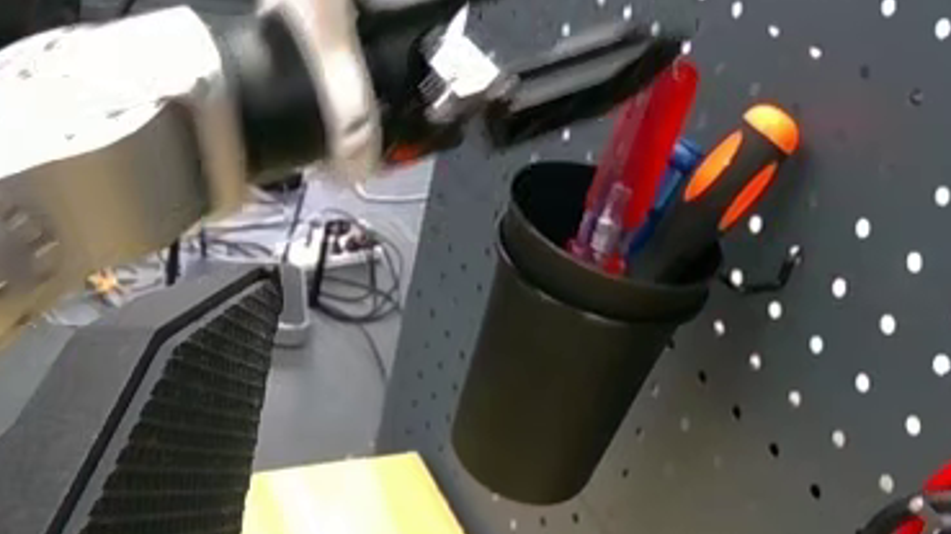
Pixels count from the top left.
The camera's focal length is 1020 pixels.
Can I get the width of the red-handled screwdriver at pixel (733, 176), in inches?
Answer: About 1.0 inches.
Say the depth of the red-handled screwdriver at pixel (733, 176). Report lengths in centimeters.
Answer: 36.4 centimeters or so.
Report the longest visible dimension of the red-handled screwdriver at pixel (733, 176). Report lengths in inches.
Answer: Looks like 3.1 inches.
